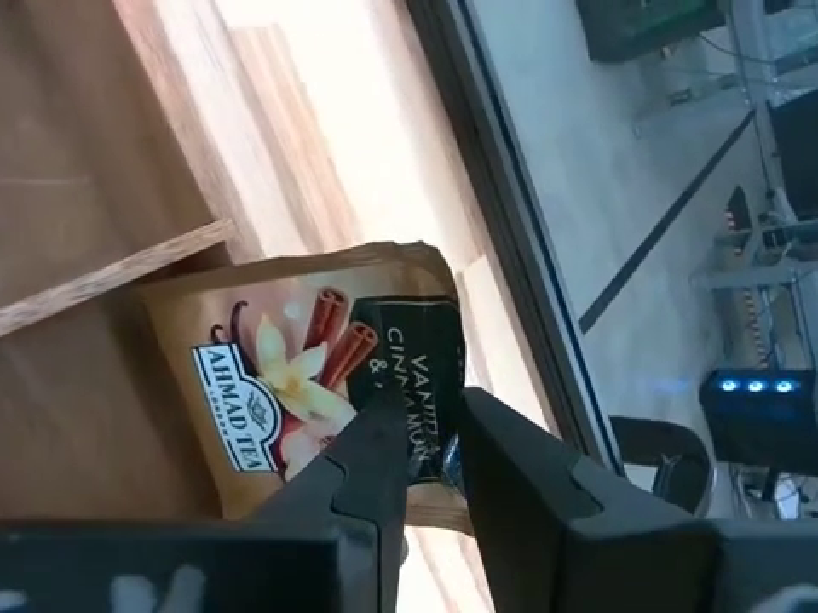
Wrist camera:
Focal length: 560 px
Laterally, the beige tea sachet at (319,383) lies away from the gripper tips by two centimetres left.
